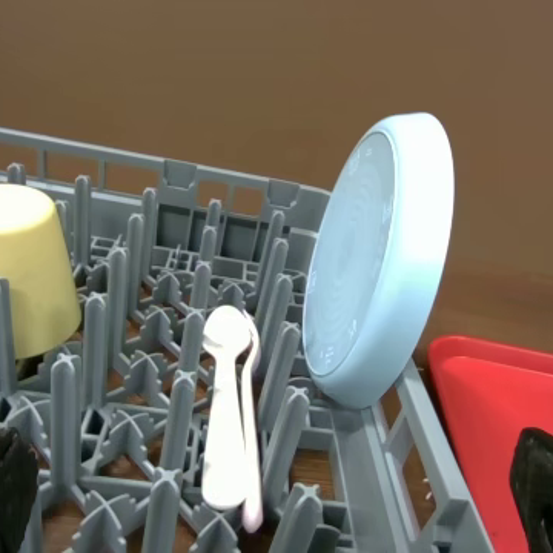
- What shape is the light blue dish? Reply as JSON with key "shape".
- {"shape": "round"}
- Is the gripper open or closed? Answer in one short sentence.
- The gripper is open.
- Which way is the white spoon at (x=229, y=403), left or right of the gripper jaws? Format: JSON
- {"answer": "left"}
- how much left or right till im lined up with the cup at (x=9, y=272)
Answer in meters. Roughly is fine. Format: JSON Positive means right.
- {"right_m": -0.14}
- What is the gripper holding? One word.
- Nothing
